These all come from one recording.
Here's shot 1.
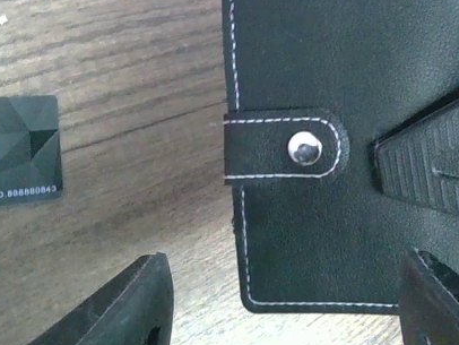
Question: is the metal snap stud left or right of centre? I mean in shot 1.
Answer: Right.

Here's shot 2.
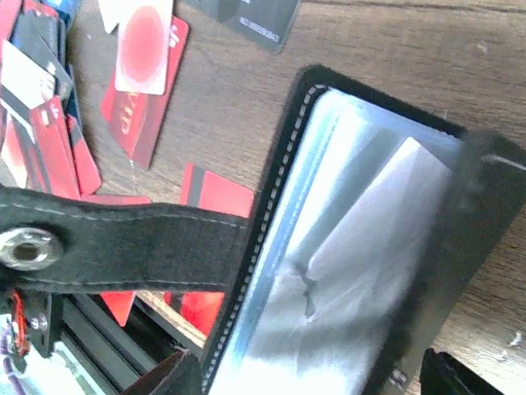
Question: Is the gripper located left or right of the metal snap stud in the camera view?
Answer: Right.

